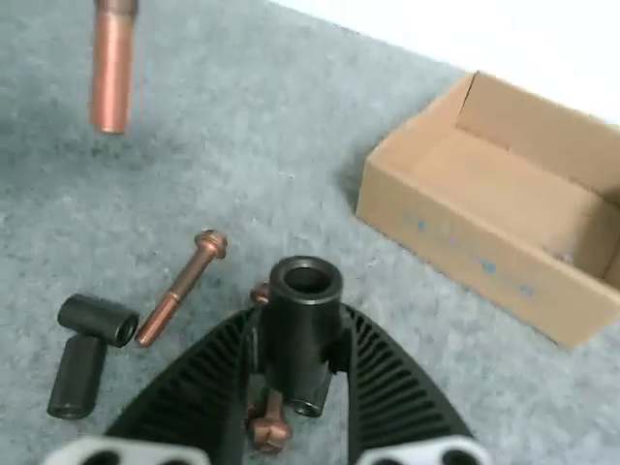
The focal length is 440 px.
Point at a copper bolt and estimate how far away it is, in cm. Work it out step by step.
Pixel: (211, 242)
Edge pixels: (151, 343), (218, 233)
Apparent size = sqrt((218 - 151)^2 + (343 - 233)^2) = 129 px
True size ≈ 7.2 cm
Distance = focal length * true size / apparent size = 440 * 7.2 / 129 = 24.6 cm
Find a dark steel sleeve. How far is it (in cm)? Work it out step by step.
Pixel: (76, 385)
Edge pixels: (57, 372), (98, 383)
Apparent size = sqrt((98 - 57)^2 + (383 - 372)^2) = 42 px
True size ≈ 1.9 cm
Distance = focal length * true size / apparent size = 440 * 1.9 / 42 = 19.9 cm
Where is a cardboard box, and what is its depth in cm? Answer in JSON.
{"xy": [496, 184], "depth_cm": 33.3}
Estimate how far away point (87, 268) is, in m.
0.254
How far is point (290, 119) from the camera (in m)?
0.365
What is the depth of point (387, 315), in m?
0.250
